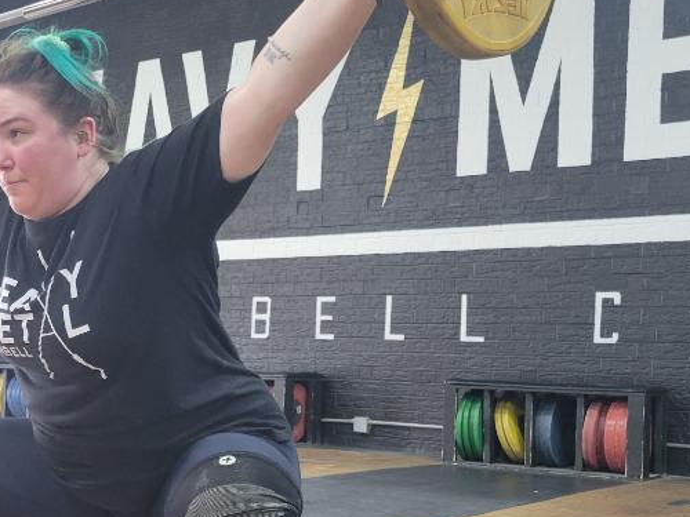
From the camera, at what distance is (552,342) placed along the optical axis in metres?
5.31

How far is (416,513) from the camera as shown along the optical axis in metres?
3.50

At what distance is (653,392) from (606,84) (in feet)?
5.05

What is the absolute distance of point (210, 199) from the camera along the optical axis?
4.45 feet

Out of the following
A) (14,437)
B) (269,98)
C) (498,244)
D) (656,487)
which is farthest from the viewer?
(498,244)

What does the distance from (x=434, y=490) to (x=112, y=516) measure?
9.30ft

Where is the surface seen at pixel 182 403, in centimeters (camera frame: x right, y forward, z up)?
(-22, 138, -20)

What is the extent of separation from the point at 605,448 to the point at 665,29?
6.64 ft

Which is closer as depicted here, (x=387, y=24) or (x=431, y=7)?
(x=431, y=7)

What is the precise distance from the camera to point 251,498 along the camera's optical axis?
1264 mm

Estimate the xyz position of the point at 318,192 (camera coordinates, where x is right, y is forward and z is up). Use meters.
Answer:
(-0.17, 6.22, 0.40)

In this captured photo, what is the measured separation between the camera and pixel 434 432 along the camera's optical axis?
5.66 meters

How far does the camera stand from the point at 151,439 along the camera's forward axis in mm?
1374

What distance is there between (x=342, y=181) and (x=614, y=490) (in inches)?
99.2

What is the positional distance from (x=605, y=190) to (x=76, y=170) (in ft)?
13.6

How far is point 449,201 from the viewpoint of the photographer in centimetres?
573

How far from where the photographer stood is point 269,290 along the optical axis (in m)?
6.38

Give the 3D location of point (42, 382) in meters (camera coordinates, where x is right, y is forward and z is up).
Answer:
(-0.44, 1.46, -0.18)

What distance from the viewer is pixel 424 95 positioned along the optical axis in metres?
5.85

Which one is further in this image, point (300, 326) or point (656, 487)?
point (300, 326)

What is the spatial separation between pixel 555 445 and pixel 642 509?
4.11 feet

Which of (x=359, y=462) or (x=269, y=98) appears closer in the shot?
(x=269, y=98)

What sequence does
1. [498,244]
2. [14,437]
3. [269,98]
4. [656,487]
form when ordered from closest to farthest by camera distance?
[269,98], [14,437], [656,487], [498,244]
